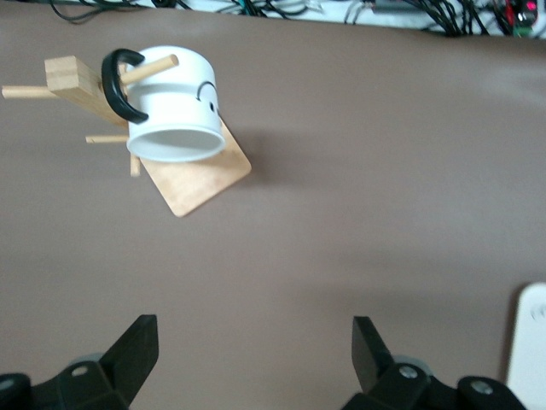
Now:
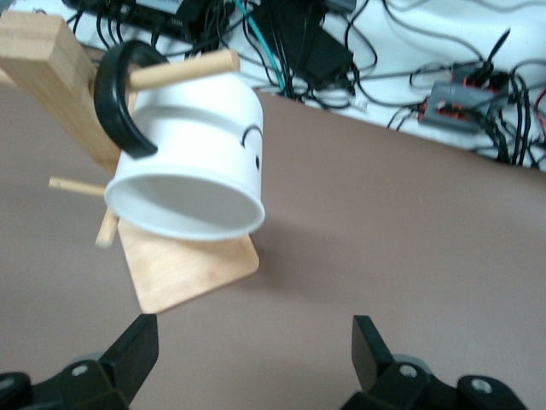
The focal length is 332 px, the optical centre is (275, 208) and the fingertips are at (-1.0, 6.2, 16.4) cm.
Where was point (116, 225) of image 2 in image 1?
[139, 160]
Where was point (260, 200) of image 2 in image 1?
[219, 133]
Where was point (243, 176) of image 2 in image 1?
[203, 120]
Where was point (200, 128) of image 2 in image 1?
[170, 96]
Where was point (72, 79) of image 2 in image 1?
[91, 89]
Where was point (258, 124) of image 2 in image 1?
[209, 79]
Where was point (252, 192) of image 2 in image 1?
[212, 130]
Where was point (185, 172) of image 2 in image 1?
[168, 127]
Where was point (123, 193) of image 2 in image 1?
[137, 143]
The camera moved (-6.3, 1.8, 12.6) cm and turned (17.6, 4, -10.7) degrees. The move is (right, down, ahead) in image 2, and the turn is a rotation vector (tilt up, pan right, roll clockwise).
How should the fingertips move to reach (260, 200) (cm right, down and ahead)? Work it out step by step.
Same point in image 1: (219, 133)
Lens distortion: small
Without the rotation = (219, 133) rotated by (-17.6, -4, 10.7) degrees = (202, 224)
Disparity in x = 202 − 260 = -58 px
Pixels from centre = 202 − 275 = -73 px
Depth = (focal length × move right − pixels from centre × move ahead) / disparity = (332 × (-6.3) − (-73) × 12.6) / (-58) = (-2091.6 − (-919.8)) / (-58) = -1171.8 / (-58) = 20.2 cm
Right of the camera = (x − centre x) × depth / focal length = (260 − 275) × 20.2 / 332 = -0.9 cm
Down from the camera = (y − centre y) × depth / focal length = (200 − 208) × 20.2 / 332 = -0.5 cm
From the fingertips = (right, down, depth) − fingertips = (-0.9, -0.5, 20.2) − (-1.0, 6.2, 16.4) = (0.1, -6.7, 3.8) cm
Between the fingers? no
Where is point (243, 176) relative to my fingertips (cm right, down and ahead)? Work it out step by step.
Same point in image 1: (203, 120)
Lens distortion: small
Without the rotation = (203, 120) rotated by (-17.6, -4, 10.7) degrees = (189, 209)
Disparity in x = 189 − 243 = -54 px
Pixels from centre = 189 − 275 = -86 px
Depth = (focal length × move right − pixels from centre × move ahead) / disparity = (332 × (-6.3) − (-86) × 12.6) / (-54) = (-2091.6 − (-1083.6)) / (-54) = -1008 / (-54) = 18.7 cm
Right of the camera = (x − centre x) × depth / focal length = (243 − 275) × 18.7 / 332 = -1.8 cm
Down from the camera = (y − centre y) × depth / focal length = (176 − 208) × 18.7 / 332 = -1.8 cm
From the fingertips = (right, down, depth) − fingertips = (-1.8, -1.8, 18.7) − (-1.0, 6.2, 16.4) = (-0.8, -8.0, 2.3) cm
Between the fingers? no
